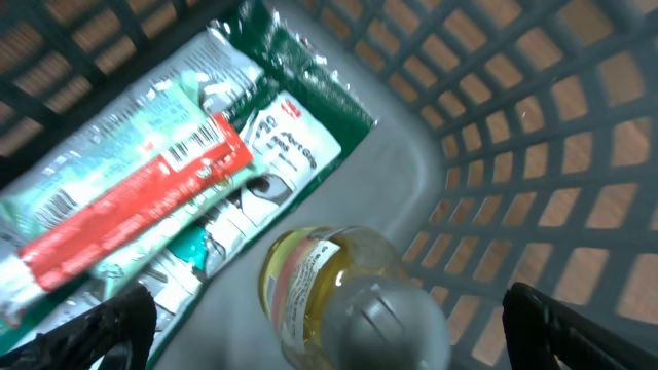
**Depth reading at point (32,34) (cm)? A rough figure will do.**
15 cm

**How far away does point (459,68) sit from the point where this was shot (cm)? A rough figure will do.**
21 cm

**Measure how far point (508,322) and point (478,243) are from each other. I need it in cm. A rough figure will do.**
11 cm

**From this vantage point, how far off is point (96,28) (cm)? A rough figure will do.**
18 cm

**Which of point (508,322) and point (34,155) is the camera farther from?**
Point (34,155)

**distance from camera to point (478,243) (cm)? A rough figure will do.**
19 cm

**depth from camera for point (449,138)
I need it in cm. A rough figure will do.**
26 cm

